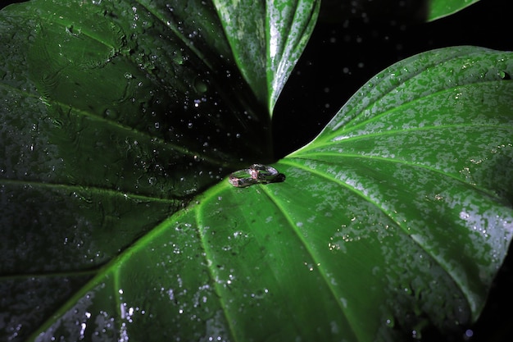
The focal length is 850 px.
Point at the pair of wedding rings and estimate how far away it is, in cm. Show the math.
Position in the image: (255, 175)
Opposite edges: (228, 179), (283, 175)
Apparent span = √((283 − 228)² + (179 − 175)²) = 55 px
Actual span ≈ 3.6 cm
Depth = focal length × actual span / apparent span = 850 × 3.6 / 55 = 55.6 cm
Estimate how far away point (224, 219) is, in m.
0.504
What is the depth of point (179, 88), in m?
0.559
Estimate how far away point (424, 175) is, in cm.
51.5
